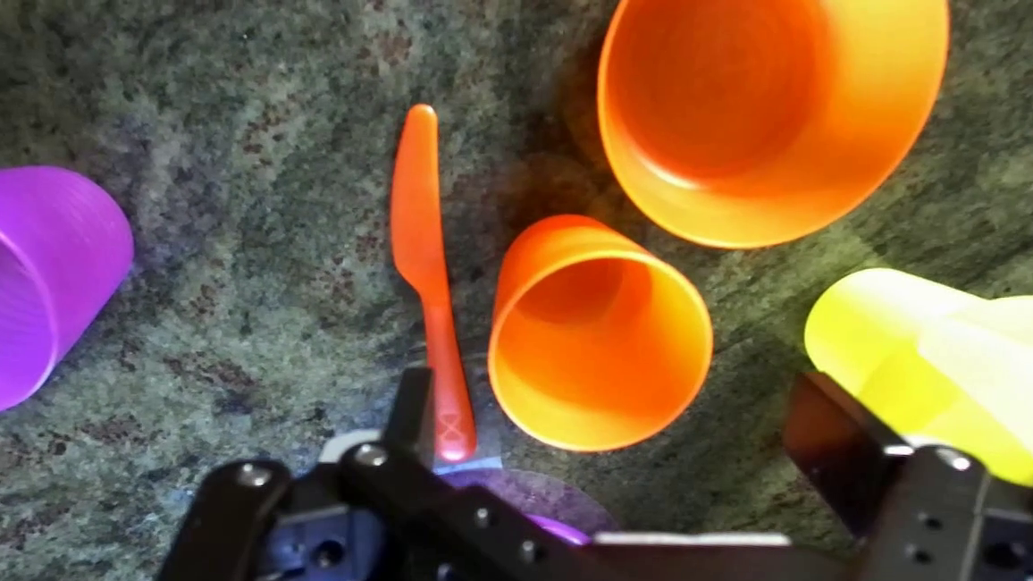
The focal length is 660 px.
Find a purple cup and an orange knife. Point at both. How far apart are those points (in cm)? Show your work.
Purple cup: pixel (6, 286), depth ≈ 27.0 cm
Orange knife: pixel (437, 267), depth ≈ 29.2 cm
Offset across the image ≈ 17.6 cm
Depth offset = 29.2 − 27.0 = 2.2 cm
Total distance = √(offset across the image² + depth offset²) = √(17.6² + 2.2²) = 17.7 cm
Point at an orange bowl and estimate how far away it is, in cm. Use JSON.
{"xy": [767, 97], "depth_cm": 26.9}
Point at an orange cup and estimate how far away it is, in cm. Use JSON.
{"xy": [601, 349], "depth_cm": 28.9}
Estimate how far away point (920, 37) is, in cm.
22.6
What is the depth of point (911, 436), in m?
0.19
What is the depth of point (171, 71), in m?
0.26
